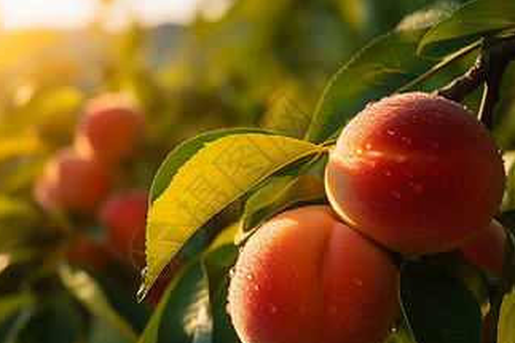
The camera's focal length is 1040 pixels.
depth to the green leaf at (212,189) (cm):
42
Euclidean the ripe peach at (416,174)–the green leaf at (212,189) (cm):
8
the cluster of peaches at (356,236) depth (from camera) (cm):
42
